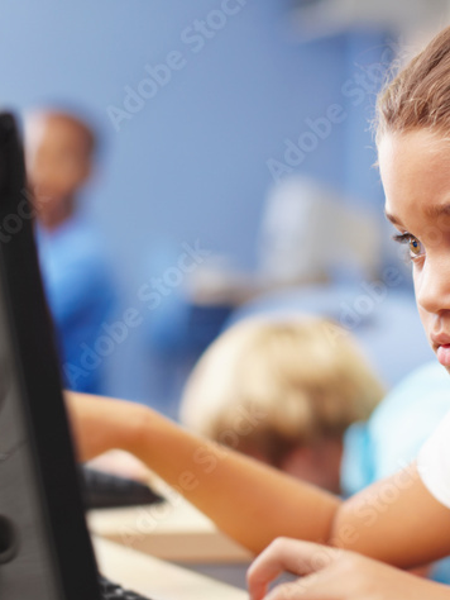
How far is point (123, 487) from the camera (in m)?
1.289
